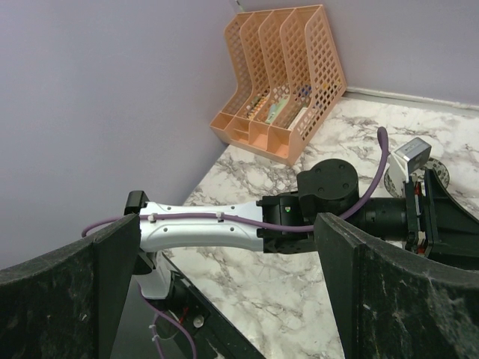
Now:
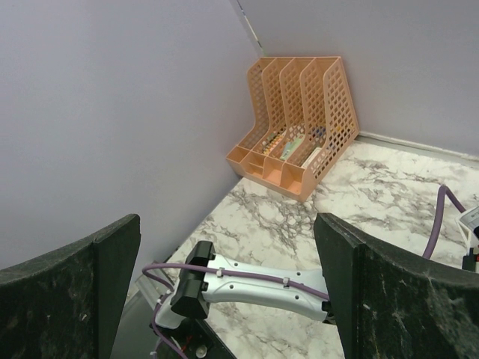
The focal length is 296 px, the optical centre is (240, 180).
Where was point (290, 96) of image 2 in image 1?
[272, 53]
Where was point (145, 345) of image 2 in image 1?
[143, 319]
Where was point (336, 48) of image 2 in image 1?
out of view
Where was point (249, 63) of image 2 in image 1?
[226, 21]
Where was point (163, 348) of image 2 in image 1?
[164, 322]
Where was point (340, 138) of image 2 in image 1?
[326, 96]
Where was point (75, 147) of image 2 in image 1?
[45, 126]
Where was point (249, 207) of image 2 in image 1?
[237, 175]
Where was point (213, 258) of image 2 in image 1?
moved
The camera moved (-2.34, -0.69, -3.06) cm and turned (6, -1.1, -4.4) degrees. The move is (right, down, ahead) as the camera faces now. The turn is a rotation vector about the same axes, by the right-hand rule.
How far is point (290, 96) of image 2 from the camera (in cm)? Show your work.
Same point in image 1: (272, 53)
Lens distortion: small
With the camera's turn undone = (272, 53) rotated by (-6, 1.1, 4.4) degrees = (285, 91)
Parallax in x = 285 - 290 = -5 px, too small to triangulate
Depth by eye: about 93.4 cm
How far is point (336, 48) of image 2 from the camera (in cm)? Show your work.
Same point in image 1: out of view, so can't triangulate
Depth by eye: about 79.0 cm
